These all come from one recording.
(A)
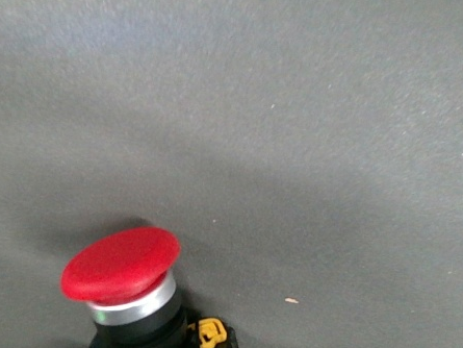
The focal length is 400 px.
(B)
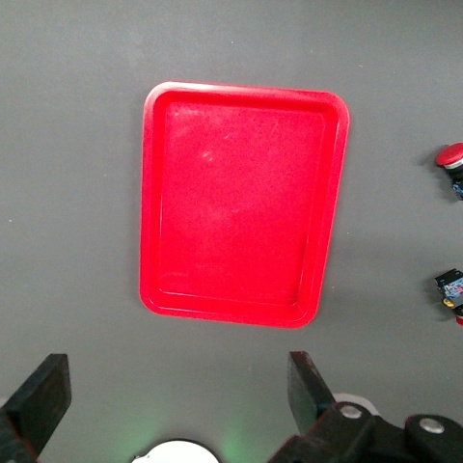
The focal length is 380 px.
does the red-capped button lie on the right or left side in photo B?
right
